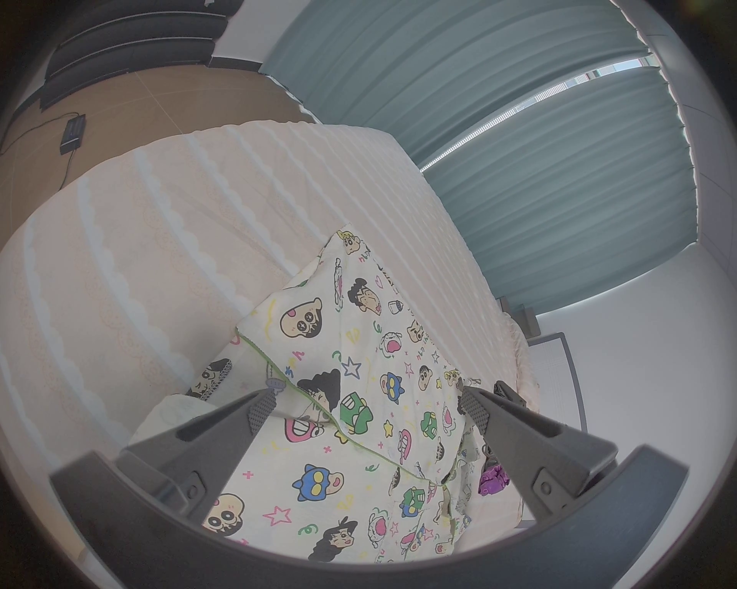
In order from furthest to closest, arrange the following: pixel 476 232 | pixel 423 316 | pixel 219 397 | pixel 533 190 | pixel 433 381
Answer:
pixel 476 232, pixel 533 190, pixel 423 316, pixel 433 381, pixel 219 397

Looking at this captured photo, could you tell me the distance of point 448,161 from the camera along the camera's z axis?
3.750 feet

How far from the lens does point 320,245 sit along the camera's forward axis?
277 millimetres

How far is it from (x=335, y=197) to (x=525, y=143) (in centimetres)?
142.9

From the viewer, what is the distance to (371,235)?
1.252ft

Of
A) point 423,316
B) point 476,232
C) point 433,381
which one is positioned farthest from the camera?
point 476,232

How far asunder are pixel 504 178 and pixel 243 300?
5.270 feet

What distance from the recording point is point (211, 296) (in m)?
0.153

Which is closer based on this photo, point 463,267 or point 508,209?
point 463,267

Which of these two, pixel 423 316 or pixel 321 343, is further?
pixel 423 316

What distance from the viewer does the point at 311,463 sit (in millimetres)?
153

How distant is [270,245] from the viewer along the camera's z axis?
0.217m

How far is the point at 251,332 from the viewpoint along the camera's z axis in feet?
0.543

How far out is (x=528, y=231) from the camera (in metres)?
1.235

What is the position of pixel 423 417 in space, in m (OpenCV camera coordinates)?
(0.095, 0.209, 0.297)

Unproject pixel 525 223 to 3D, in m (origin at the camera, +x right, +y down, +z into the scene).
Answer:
(1.194, -0.537, 1.212)

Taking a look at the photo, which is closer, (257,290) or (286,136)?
(257,290)

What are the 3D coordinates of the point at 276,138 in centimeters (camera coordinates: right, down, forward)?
(-16.6, -28.5, 28.5)

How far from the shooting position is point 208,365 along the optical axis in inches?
5.24

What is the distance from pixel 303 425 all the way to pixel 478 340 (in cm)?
69.5

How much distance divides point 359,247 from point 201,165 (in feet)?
0.846

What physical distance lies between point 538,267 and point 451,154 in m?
1.184

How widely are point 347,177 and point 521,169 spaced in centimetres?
135.4
